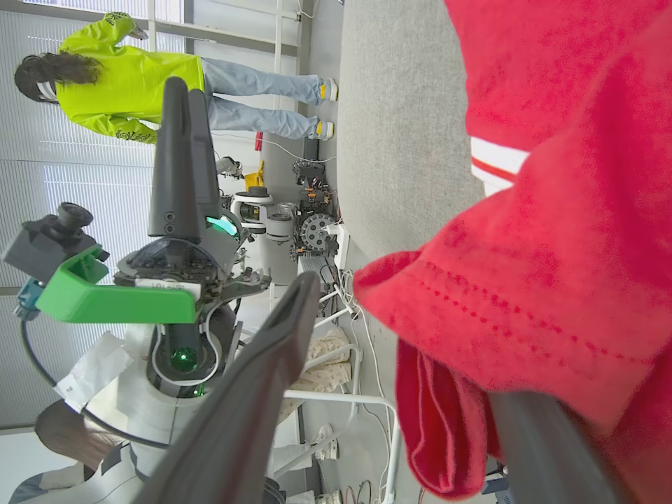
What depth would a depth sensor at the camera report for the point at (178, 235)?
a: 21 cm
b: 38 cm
a
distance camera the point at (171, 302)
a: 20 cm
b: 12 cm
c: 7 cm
a
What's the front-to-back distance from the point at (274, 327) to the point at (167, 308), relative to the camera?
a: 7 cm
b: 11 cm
b
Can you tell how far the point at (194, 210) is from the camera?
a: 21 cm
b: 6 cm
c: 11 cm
a
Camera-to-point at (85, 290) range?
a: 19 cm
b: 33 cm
a
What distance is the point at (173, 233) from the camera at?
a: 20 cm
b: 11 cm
a
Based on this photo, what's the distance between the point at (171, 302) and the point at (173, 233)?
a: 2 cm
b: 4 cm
b
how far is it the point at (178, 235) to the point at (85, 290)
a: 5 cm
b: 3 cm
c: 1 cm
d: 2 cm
a
